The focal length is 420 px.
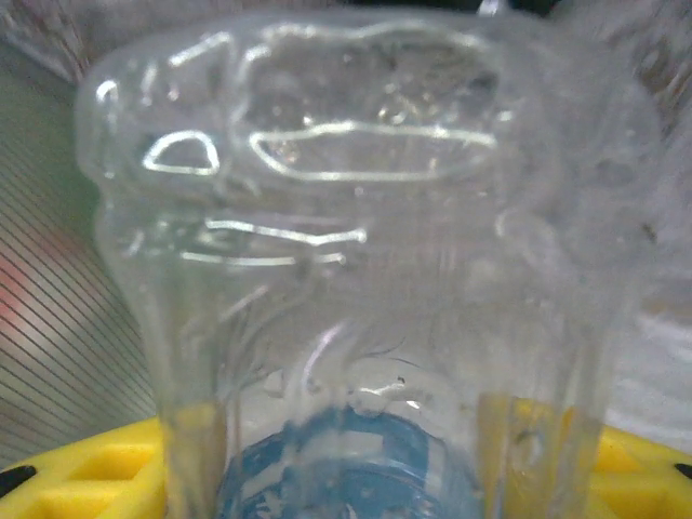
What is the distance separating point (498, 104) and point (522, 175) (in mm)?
57

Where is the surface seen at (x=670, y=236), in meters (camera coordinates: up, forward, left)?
(0.013, 0.231, -0.179)

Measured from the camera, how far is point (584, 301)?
0.850ft

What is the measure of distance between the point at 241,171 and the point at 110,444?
243mm

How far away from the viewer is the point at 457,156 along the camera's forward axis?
303mm

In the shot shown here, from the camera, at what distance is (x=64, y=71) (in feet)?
1.16

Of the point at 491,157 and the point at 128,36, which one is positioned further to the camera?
the point at 128,36

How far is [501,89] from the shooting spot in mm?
304

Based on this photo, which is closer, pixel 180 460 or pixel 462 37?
pixel 180 460

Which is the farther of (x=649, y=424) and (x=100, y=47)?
(x=100, y=47)

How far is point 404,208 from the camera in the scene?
0.30 m

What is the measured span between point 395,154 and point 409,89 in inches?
2.02

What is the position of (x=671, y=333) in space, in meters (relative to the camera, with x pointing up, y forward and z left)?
(-0.040, 0.226, -0.176)

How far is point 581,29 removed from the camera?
0.25m

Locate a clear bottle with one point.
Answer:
(369, 238)

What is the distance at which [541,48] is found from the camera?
29.9 cm

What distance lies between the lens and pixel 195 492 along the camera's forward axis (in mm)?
74

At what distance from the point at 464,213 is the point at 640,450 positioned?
24.0 centimetres
